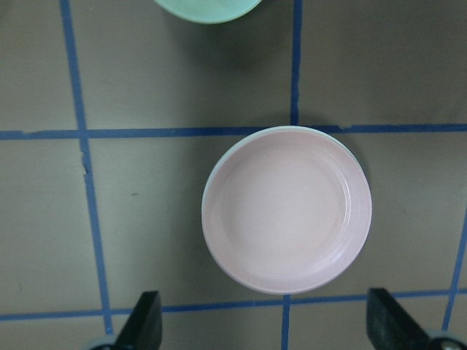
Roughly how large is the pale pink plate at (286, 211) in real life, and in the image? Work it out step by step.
Real span ≈ 20.2 cm
Opposite edges: (201, 210), (371, 210)
Span in the image = 371 − 201 = 170 px
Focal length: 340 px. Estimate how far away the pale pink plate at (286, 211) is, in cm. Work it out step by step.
Distance from the camera = focal length × real span / span in the image = 340 × 20.2 / 170 = 40.4 cm
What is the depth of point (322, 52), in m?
0.383
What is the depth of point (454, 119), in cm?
42.0
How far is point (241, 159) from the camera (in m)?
0.389
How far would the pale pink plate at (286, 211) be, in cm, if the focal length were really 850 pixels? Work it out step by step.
Distance from the camera = focal length × real span / span in the image = 850 × 20.2 / 170 = 101.0 cm
